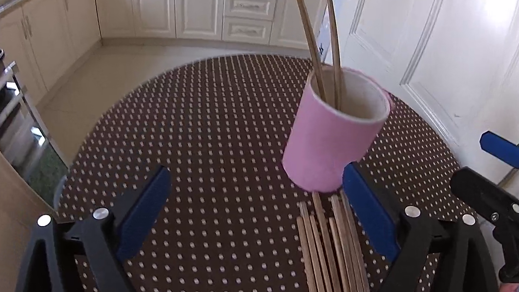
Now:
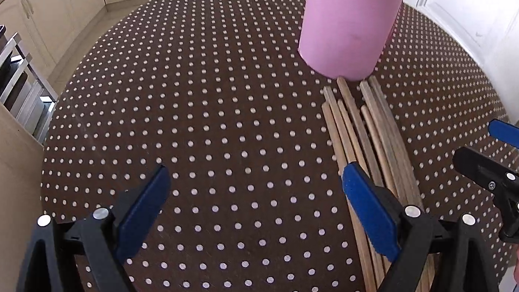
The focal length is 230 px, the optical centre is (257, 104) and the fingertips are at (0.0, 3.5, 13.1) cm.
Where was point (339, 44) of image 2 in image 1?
[316, 172]
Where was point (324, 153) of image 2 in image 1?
[295, 256]
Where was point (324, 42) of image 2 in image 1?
[304, 167]
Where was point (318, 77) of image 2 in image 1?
[296, 191]
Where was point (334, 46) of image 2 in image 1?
[313, 171]
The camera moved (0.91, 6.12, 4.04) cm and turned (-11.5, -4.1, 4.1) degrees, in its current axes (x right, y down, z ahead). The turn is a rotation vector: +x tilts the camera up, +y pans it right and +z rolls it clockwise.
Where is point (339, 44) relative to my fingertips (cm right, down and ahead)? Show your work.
Match in image 1: (316, 172)
Lens distortion: too large to triangulate
Estimated depth ~ 16.2 cm
Right of the camera ~ 6.2 cm
Down from the camera ~ -4.5 cm
Offset = (right, down, depth) - fingertips = (6.2, -4.5, 16.2) - (0.0, 3.5, 13.1) = (6.2, -8.0, 3.1) cm
Is that point where the fingertips would close? no
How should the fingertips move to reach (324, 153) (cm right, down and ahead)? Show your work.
Match in image 1: (295, 256)
Lens distortion: too large to triangulate
Estimated depth ~ 14.3 cm
Right of the camera ~ 4.4 cm
Down from the camera ~ 3.2 cm
Offset = (right, down, depth) - fingertips = (4.4, 3.2, 14.3) - (0.0, 3.5, 13.1) = (4.4, -0.3, 1.2) cm
Is that point where the fingertips would close? maybe
